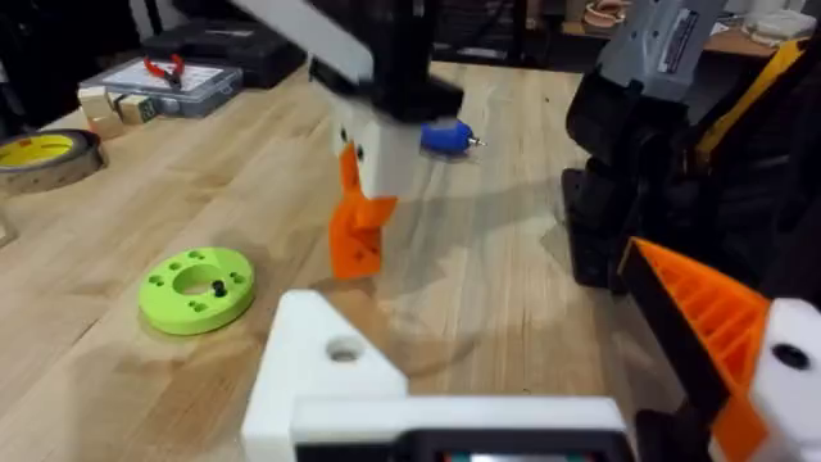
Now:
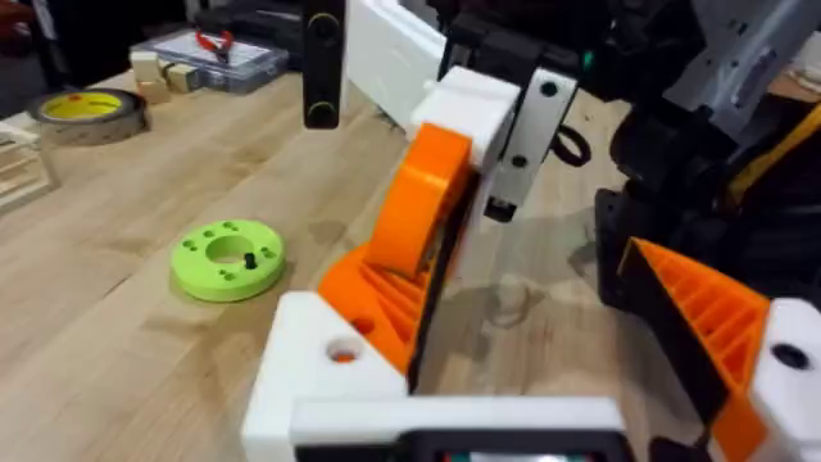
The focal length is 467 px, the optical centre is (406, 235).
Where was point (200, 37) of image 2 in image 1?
[150, 65]
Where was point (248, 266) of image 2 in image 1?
[217, 294]
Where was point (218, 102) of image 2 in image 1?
[175, 129]
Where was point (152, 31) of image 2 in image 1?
[105, 62]
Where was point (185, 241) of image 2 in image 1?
[151, 277]
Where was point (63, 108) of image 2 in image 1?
[13, 155]
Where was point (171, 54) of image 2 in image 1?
[121, 86]
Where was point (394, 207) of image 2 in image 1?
moved
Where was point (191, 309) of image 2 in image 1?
[163, 346]
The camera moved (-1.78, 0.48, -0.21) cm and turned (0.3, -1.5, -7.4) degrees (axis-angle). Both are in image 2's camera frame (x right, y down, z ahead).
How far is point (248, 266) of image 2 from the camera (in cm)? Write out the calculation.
Match in image 1: (217, 294)
Lens distortion: small
With the camera's turn undone = (217, 294) rotated by (-0.3, 1.5, 7.4) degrees = (225, 272)
Disparity in x = 225 - 248 = -23 px
Pixels from centre = 225 - 406 = -181 px
Depth = (focal length * move right - pixels from centre * move ahead) / disparity = (467 * (-1.78) - (-181) * (-0.21)) / (-23) = (-831.26 - 38.01) / (-23) = -869.27 / (-23) = 37.8 cm
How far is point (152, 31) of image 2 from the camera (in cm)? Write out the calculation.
Match in image 1: (105, 62)
Lens distortion: small
With the camera's turn undone = (105, 62) rotated by (-0.3, 1.5, 7.4) degrees = (147, 32)
Disparity in x = 147 - 152 = -5 px, too small to triangulate
Depth by eye ≈ 211.3 cm
